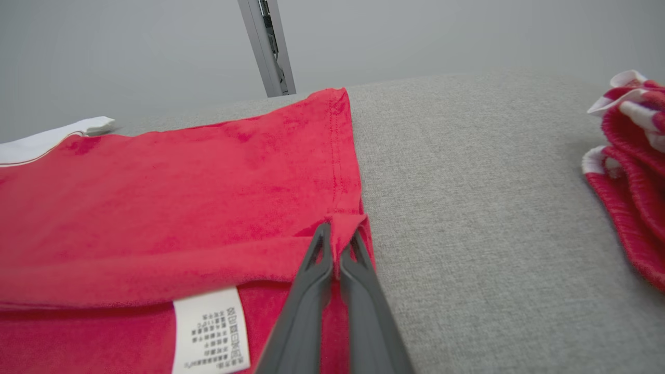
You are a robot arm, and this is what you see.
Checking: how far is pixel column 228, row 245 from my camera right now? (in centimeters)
13.0 centimeters.
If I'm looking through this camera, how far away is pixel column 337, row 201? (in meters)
0.147 meters.
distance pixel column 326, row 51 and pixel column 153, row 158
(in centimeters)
43.8 centimeters.
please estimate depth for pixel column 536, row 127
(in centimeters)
19.7 centimeters.
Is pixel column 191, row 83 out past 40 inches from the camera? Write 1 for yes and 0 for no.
0
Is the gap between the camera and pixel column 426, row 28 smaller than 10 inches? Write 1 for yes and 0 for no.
0
